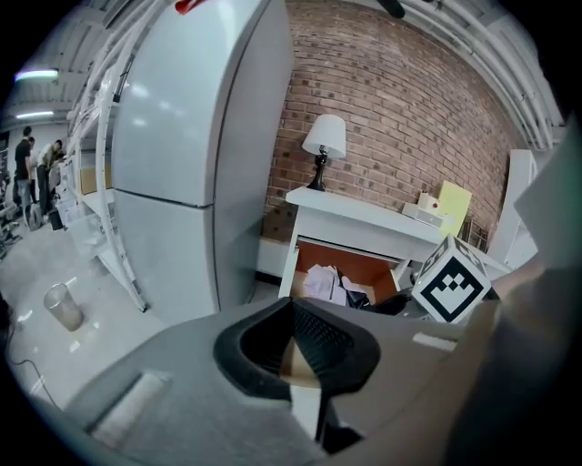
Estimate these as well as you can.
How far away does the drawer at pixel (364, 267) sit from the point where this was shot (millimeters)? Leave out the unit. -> 351
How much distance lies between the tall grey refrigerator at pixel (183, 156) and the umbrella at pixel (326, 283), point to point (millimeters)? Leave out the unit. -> 374
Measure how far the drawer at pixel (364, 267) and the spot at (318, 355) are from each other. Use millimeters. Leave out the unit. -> 336
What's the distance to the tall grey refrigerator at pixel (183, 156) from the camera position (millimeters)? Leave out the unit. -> 218
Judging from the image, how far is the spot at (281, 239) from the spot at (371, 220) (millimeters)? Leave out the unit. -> 740
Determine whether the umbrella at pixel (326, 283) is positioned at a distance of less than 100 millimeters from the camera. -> nope
